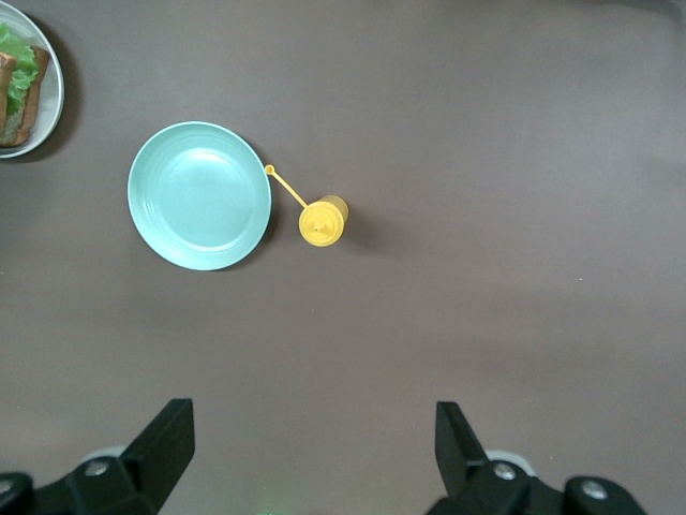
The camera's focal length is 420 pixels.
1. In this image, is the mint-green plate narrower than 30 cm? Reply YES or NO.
YES
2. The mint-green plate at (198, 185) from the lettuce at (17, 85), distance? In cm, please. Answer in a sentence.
They're about 26.3 cm apart.
